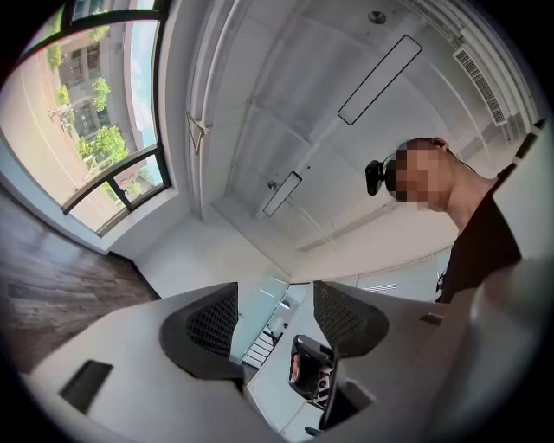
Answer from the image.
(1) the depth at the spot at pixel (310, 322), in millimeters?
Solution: Around 1680 mm.
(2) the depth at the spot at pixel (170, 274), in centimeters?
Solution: 209.6 cm, roughly.
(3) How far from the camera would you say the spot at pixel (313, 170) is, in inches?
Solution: The camera is 82.5 in from the spot at pixel (313, 170).
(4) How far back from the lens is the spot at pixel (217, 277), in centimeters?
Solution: Roughly 250.4 cm from the viewpoint.
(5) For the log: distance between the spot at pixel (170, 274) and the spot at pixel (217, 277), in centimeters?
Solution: 98.7 cm
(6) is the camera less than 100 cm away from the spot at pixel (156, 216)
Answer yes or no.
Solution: No.
